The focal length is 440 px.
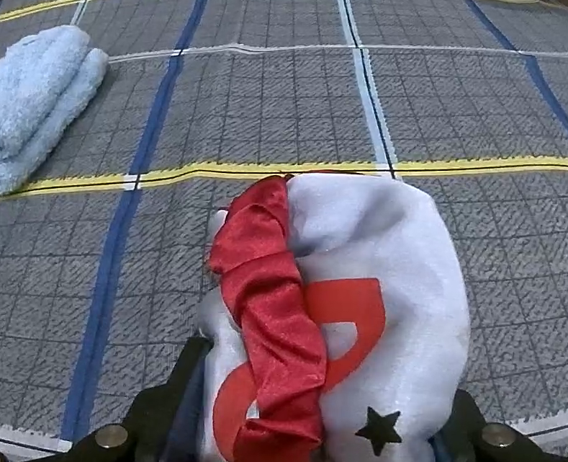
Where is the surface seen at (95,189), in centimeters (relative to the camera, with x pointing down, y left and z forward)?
(-1.7, 7.9, 17.3)

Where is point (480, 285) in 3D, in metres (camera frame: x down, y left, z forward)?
(0.018, -0.064, 0.135)

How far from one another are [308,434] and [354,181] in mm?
59

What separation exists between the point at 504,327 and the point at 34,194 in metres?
0.19

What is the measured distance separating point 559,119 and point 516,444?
0.18 metres

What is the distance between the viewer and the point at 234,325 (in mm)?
100

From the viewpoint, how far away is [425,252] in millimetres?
90

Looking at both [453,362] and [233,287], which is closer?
[453,362]

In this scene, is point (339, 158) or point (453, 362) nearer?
point (453, 362)

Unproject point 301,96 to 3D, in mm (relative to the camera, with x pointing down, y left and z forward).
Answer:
(-65, -8, 208)

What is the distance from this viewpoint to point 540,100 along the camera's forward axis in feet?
0.66

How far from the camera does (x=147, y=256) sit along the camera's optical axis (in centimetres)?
14.9

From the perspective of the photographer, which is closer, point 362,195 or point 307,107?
point 362,195

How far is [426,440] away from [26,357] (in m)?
0.12

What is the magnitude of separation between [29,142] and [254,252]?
0.14 meters

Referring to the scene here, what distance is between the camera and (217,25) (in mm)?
263

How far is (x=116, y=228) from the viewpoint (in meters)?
0.16

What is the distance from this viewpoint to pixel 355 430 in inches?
2.97

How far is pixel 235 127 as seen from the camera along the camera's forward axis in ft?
0.63

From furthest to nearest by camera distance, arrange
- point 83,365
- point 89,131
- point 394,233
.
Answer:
1. point 89,131
2. point 83,365
3. point 394,233

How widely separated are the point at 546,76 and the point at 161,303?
23.7 centimetres

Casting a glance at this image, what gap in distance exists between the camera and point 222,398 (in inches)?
3.60

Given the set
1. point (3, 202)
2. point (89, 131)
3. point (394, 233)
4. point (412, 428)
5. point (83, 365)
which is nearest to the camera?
point (412, 428)
